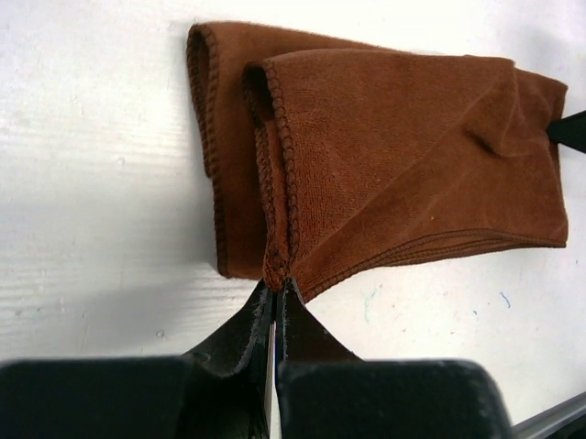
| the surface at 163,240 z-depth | 174 mm. |
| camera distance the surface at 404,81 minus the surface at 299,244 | 40 mm. |
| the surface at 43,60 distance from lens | 146 mm. |
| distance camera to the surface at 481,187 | 263 mm. |
